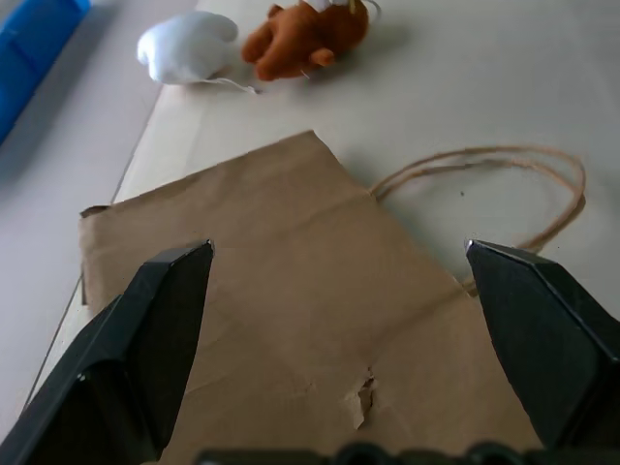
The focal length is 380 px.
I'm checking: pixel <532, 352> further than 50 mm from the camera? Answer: yes
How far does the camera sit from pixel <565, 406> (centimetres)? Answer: 6.6 cm
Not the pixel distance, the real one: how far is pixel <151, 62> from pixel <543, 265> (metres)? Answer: 0.307 m
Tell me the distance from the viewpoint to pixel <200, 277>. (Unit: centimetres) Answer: 9.5 cm
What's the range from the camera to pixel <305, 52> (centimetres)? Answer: 26.5 cm
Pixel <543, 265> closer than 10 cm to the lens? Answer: yes
